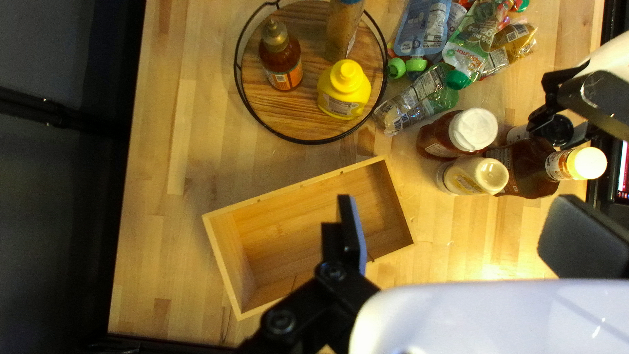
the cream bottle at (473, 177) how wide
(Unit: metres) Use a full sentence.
The cream bottle at (473, 177) is roughly 0.053 metres across.
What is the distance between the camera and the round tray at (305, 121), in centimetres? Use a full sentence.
The round tray at (305, 121) has a depth from the camera of 55.2 centimetres.
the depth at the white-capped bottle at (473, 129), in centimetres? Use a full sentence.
The distance between the lens and the white-capped bottle at (473, 129) is 42.2 centimetres.
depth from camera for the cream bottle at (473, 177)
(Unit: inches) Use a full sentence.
From the lens, the cream bottle at (473, 177) is about 17.3 inches away.
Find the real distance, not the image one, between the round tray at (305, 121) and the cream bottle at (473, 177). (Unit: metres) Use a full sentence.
In the real scene, the round tray at (305, 121) and the cream bottle at (473, 177) are separated by 0.261 metres, point to point.
